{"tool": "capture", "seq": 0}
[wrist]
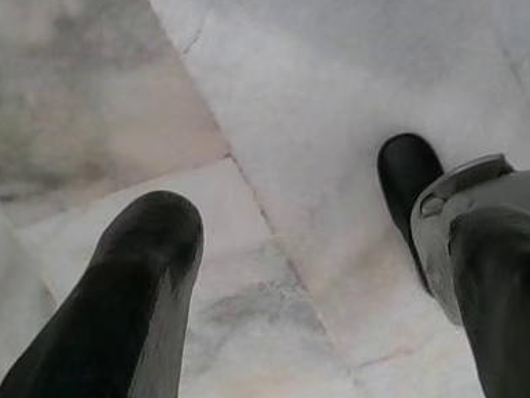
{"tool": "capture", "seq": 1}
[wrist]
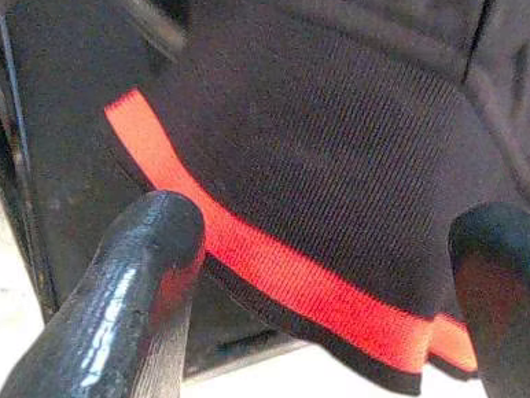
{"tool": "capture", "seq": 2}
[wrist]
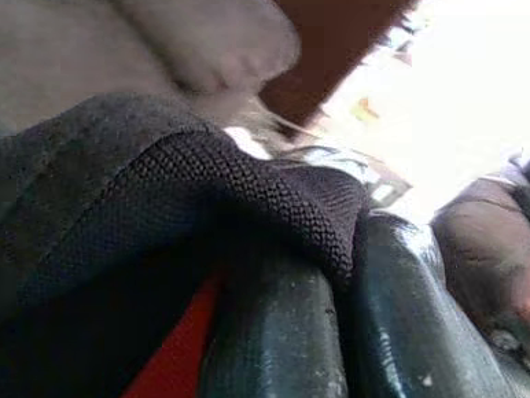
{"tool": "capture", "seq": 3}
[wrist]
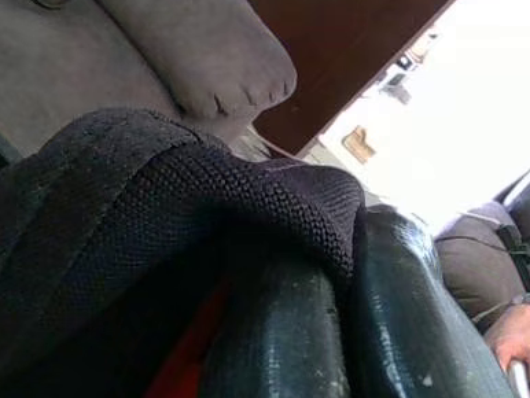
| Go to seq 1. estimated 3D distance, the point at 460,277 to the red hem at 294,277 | 3.5 centimetres |
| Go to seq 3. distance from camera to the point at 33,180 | 7.7 centimetres |
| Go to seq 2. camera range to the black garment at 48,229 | 7.2 centimetres |
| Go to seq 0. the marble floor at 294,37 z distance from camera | 60.0 centimetres |
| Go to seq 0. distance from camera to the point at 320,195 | 61.8 centimetres |
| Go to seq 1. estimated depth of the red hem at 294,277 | 11.8 centimetres |
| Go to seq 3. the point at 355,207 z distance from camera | 8.6 centimetres |
